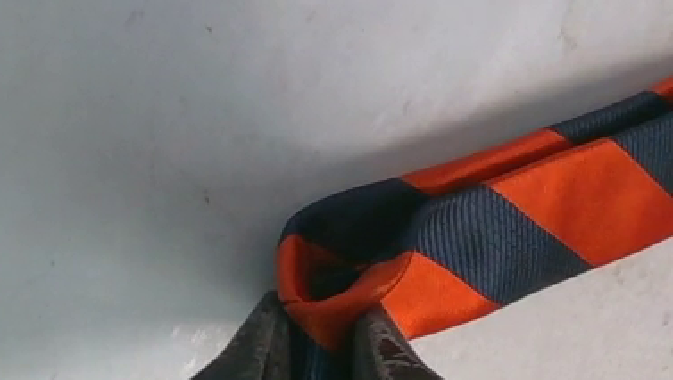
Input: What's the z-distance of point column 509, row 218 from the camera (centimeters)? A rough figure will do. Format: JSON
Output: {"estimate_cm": 16}
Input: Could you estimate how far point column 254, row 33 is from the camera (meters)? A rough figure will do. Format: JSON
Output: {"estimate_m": 0.13}
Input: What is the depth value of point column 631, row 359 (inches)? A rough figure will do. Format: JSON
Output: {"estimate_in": 8}
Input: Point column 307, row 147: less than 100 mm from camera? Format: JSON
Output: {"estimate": false}
